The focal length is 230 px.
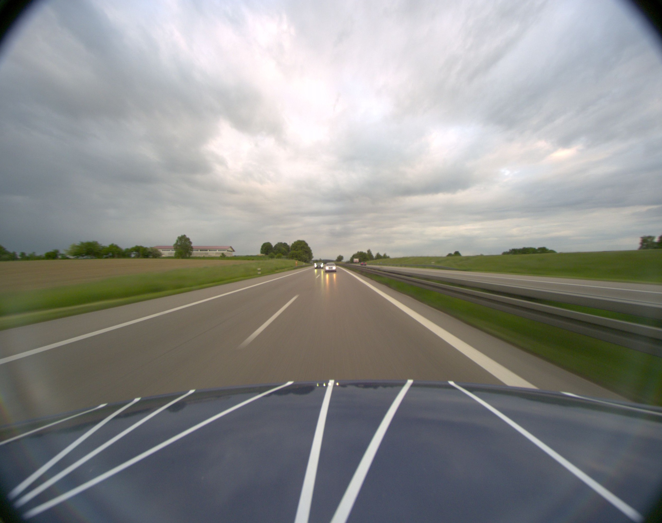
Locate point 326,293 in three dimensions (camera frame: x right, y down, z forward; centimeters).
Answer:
(-31, 153, 1192)

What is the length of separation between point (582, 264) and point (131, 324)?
114 feet

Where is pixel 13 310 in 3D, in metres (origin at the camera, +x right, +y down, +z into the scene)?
(-11.11, 1.60, 8.10)

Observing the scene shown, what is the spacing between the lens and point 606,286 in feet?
46.1

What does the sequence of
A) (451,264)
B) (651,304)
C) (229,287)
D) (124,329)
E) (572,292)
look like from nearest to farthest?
(124,329) < (651,304) < (572,292) < (229,287) < (451,264)

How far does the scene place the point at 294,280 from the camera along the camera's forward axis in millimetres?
21272

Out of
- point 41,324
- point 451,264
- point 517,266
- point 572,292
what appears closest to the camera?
point 41,324

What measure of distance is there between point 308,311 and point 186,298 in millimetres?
7701

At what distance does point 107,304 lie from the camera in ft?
33.1

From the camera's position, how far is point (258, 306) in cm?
904

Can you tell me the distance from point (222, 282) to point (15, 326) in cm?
1283

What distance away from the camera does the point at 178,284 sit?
16.7 m

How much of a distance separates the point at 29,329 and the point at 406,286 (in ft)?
45.3

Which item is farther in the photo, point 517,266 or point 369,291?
point 517,266

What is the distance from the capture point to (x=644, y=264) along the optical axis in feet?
60.2

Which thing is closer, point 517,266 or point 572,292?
point 572,292

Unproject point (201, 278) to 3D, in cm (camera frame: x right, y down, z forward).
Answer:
(-1158, 132, 2060)

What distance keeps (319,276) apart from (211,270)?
14.5 m

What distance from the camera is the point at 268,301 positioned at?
9.90 m

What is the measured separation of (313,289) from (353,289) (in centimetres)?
244

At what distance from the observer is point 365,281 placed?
17.7 m

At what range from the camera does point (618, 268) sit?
62.4 feet
